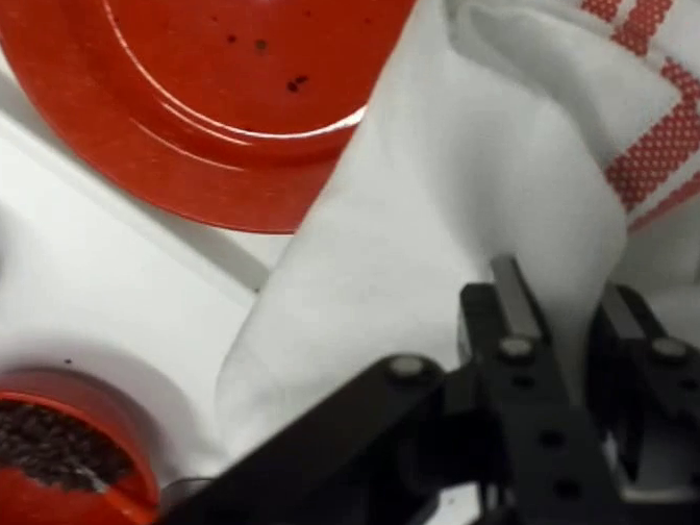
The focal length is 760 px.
1. Please report the distance between the lens and the point at (92, 67).
around 0.397 meters
2. Of the two, the white towel at (454, 169) and the point at (285, 474), which one is farther back?
the white towel at (454, 169)
3. Tell me the distance between the point at (92, 67) and the white towel at (454, 169).
around 0.295 meters
